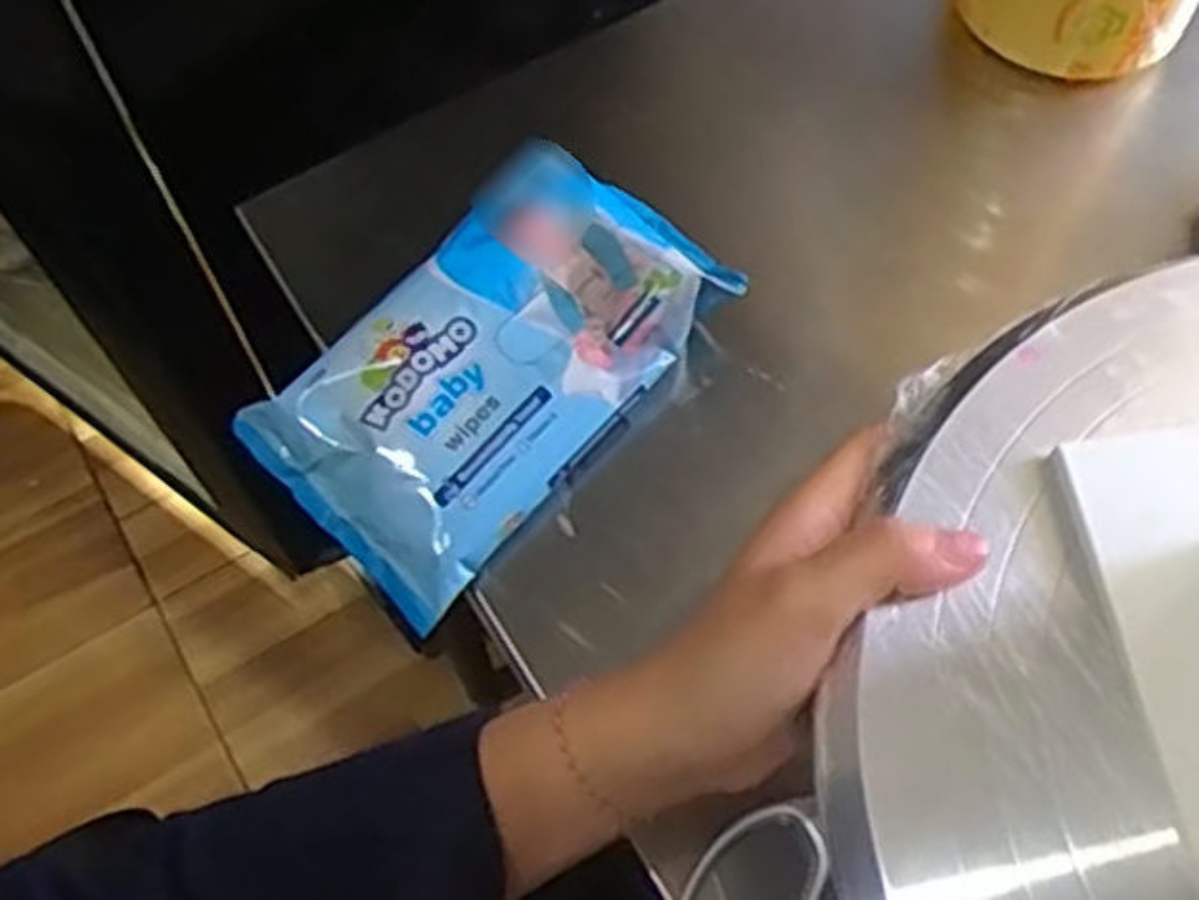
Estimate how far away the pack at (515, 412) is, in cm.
45.4
